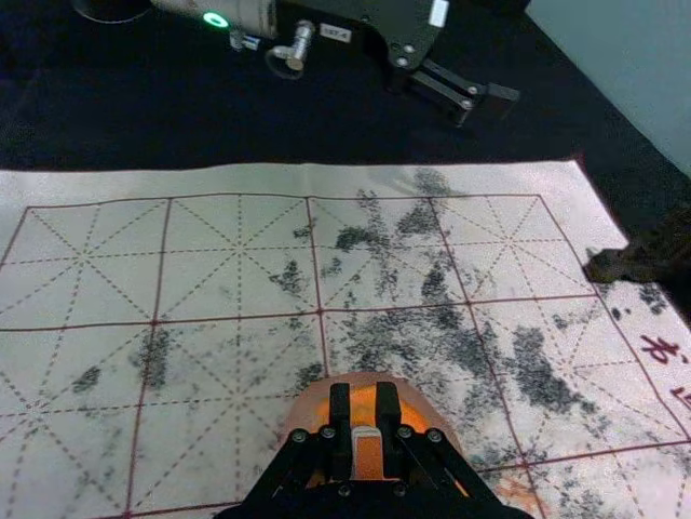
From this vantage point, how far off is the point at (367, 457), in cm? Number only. 13.4
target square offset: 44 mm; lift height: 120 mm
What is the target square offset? 44 mm
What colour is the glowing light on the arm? Green
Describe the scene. A white sheet printed with a grid of squares and dashed guide lines lies on a dark surface, covered in patchy dark smudges. A black gripper with an orange part between its jaws reaches in from the bottom. Part of another robot arm with a glowing light is visible at the top.
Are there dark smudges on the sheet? Yes, there are.
